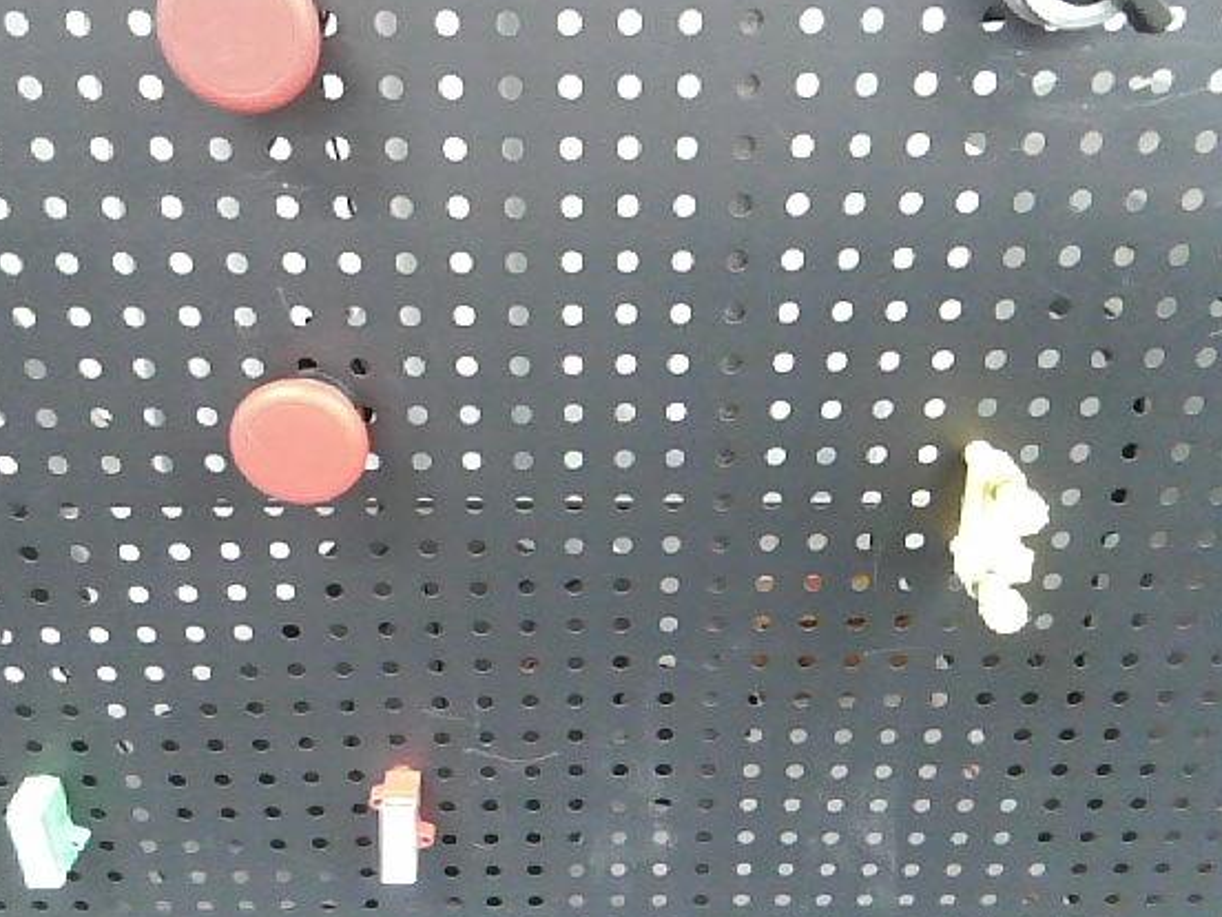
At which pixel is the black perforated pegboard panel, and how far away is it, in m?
(412, 483), 0.342 m
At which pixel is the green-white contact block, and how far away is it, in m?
(43, 831), 0.381 m
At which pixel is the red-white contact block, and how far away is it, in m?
(404, 831), 0.383 m
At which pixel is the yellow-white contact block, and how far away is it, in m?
(1001, 510), 0.309 m
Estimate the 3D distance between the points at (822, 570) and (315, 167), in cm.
20.0
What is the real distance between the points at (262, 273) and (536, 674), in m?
0.16
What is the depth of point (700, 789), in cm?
40.0
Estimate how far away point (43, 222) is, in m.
0.30
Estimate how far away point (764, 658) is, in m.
0.37
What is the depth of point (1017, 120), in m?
0.30
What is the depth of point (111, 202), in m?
0.30
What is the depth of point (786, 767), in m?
0.39
